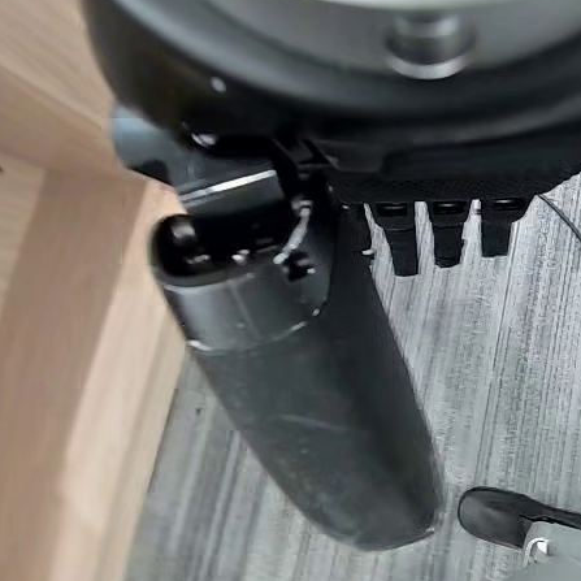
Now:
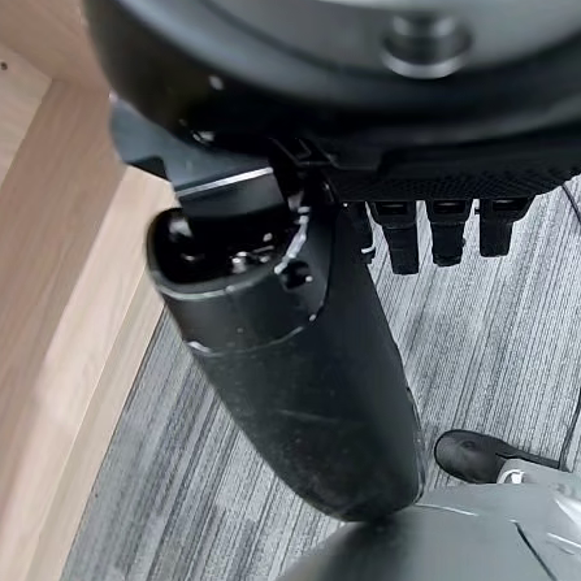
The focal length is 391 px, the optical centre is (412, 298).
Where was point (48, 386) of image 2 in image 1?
[72, 486]
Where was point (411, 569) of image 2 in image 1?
out of view
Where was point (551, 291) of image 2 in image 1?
[560, 333]
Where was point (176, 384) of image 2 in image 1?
[194, 462]
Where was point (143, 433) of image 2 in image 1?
[167, 517]
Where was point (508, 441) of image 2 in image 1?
[533, 495]
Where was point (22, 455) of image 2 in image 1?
[54, 555]
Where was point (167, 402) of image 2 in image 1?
[187, 484]
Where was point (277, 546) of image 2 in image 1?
out of view
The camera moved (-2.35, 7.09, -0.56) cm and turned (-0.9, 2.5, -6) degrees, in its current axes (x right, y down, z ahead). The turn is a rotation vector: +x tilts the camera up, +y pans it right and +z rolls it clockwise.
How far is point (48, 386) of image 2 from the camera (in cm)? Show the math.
Match in image 1: (72, 486)
Lens distortion: small
Without the rotation = (72, 486) rotated by (0.9, -2.5, 6) degrees = (25, 447)
Shift in y = 447 − 386 = 61 px
Pixels from centre = 447 − 298 = 149 px
Depth = (focal length × move down − pixels from centre × move ahead) / shift = (391 × 7.09 − 149 × (-0.56)) / 61 = (2772.19 − (-83.44)) / 61 = 2855.63 / 61 = 46.8 cm
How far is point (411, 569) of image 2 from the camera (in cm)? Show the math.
Match in image 1: out of view, so can't triangulate
Depth by eye ≈ 8.7 cm
